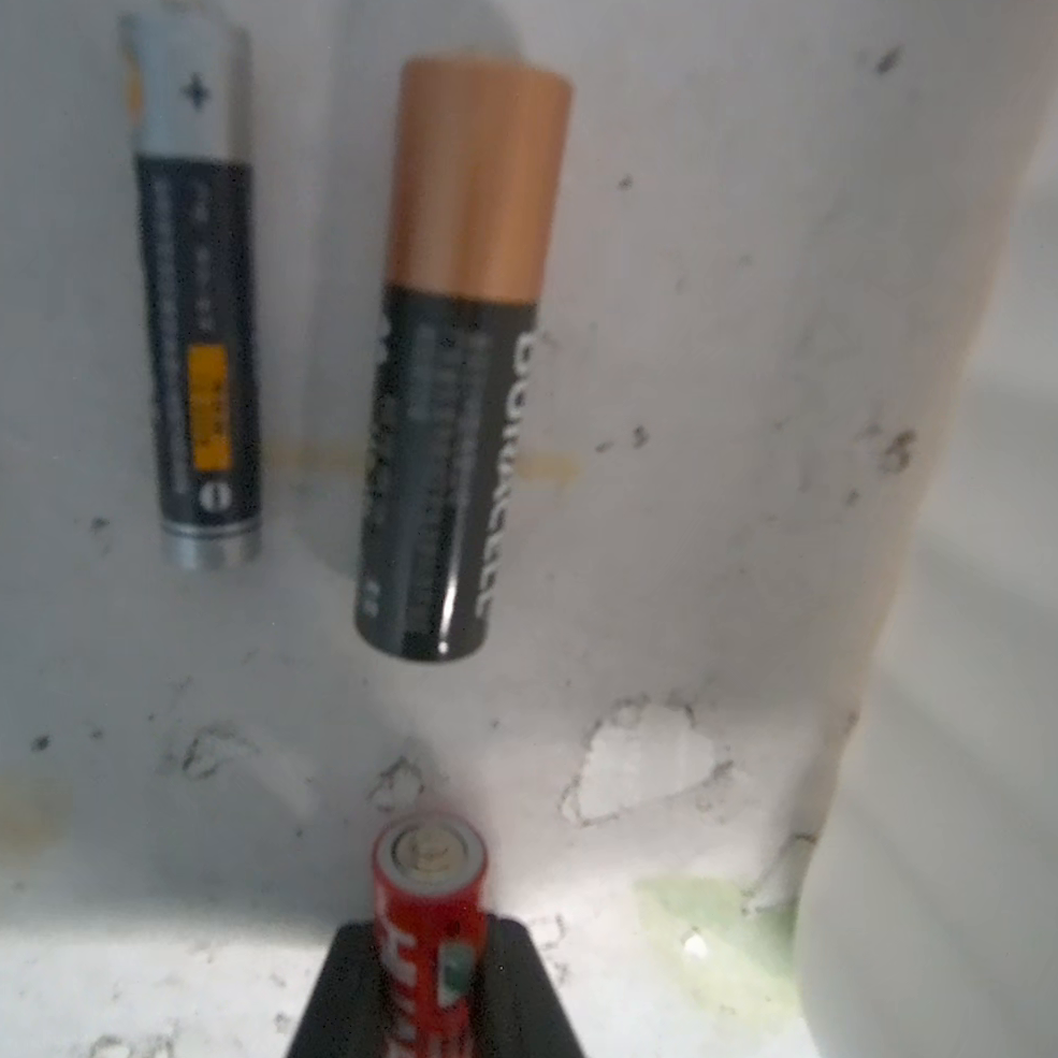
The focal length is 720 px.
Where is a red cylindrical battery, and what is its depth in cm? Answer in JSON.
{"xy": [425, 854], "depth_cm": 8.4}
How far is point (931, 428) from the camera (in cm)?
8.0
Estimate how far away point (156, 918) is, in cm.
9.5
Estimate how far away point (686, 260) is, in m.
0.072
